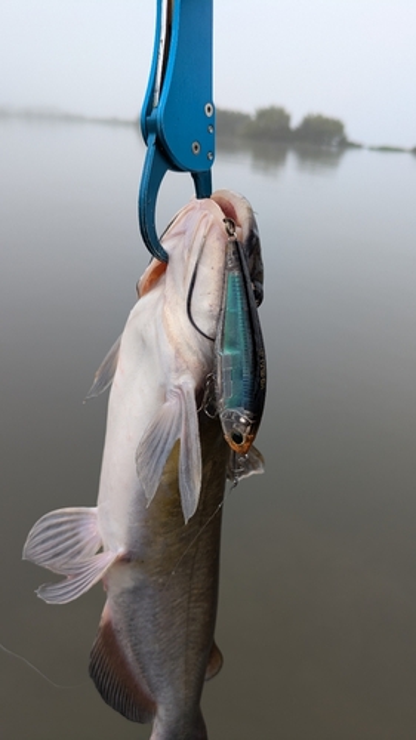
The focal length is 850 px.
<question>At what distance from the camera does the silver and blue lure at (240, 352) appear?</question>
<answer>It's about 38.0 cm away.</answer>
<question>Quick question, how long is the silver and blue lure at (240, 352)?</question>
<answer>I'd put the silver and blue lure at (240, 352) at 10.8 cm.</answer>
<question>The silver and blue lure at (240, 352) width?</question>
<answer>My estimate is 2.1 cm.</answer>
